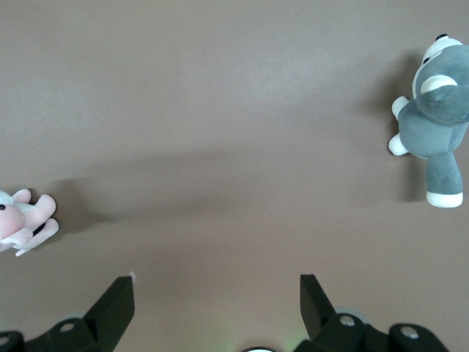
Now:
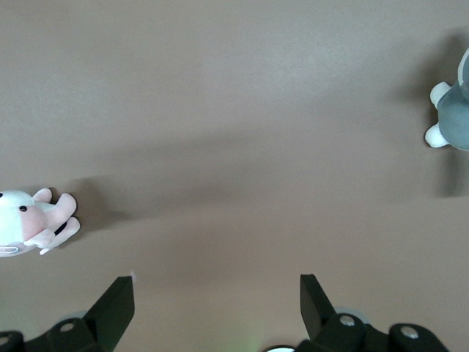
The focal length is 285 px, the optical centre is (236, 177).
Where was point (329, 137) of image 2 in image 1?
[301, 144]
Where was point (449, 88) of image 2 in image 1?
[407, 101]
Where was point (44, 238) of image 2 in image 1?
[21, 237]
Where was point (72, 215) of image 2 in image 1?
[51, 217]
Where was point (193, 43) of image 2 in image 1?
[175, 53]
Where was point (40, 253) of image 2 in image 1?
[16, 254]
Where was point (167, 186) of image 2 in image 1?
[147, 189]
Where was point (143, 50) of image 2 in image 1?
[127, 58]
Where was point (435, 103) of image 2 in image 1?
[396, 115]
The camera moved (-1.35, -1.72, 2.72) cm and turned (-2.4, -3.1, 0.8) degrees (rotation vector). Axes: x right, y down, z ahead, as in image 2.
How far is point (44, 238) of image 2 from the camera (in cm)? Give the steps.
Same point in image 1: (21, 237)
Lens distortion: small
With the camera's turn undone = (21, 237) rotated by (2.4, 3.1, -0.8) degrees = (47, 225)
Shift in y = 225 − 238 = -13 px
Pixels from centre = 225 − 177 = 48 px
Depth = (focal length × move down − pixels from centre × move ahead) / shift = (285 × (-1.72) − 48 × 2.72) / (-13) = (-490.2 − 130.56) / (-13) = -620.76 / (-13) = 47.8 cm
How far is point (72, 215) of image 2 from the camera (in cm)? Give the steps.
Same point in image 1: (51, 217)
Lens distortion: small
With the camera's turn undone = (51, 217) rotated by (2.4, 3.1, -0.8) degrees = (74, 206)
Shift in y = 206 − 215 = -9 px, too small to triangulate
Estimated depth ≈ 61.7 cm
